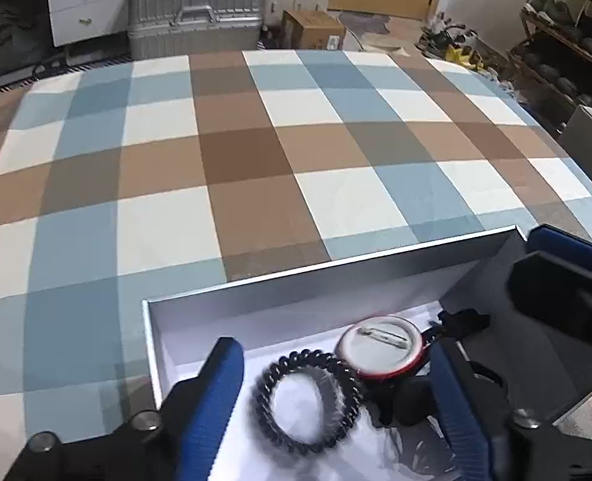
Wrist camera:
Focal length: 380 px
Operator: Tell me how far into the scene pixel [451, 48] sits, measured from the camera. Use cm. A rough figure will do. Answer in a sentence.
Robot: In this image, the depth of pixel [451, 48] is roughly 146 cm.
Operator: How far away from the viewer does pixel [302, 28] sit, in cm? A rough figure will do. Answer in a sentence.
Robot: Seen from the camera, pixel [302, 28] lies at a depth of 123 cm.
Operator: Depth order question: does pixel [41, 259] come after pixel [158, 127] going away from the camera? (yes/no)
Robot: no
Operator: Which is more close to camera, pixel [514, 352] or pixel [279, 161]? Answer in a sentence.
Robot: Checking pixel [514, 352] against pixel [279, 161], the one with less depth is pixel [514, 352].
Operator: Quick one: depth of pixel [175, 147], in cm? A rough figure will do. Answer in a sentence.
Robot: From the lens, pixel [175, 147] is about 28 cm away.
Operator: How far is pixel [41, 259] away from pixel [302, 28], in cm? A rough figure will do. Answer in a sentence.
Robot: In the real scene, pixel [41, 259] and pixel [302, 28] are separated by 129 cm, point to point.
